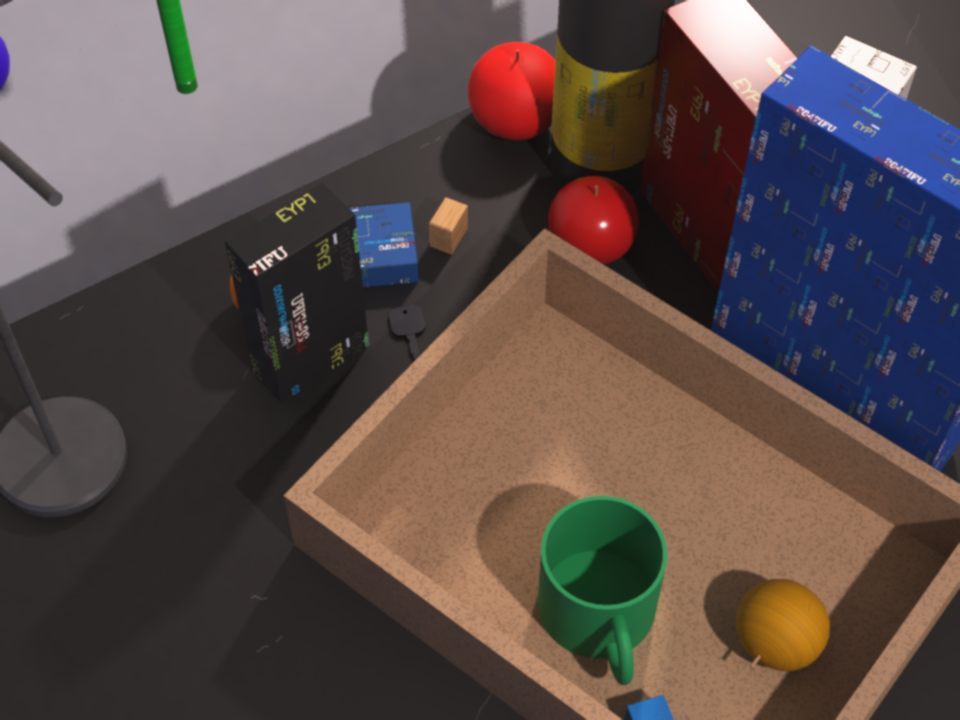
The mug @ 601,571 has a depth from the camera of 116 centimeters.
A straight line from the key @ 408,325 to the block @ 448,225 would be 9 centimeters long.
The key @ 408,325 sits 128 centimeters from the camera.
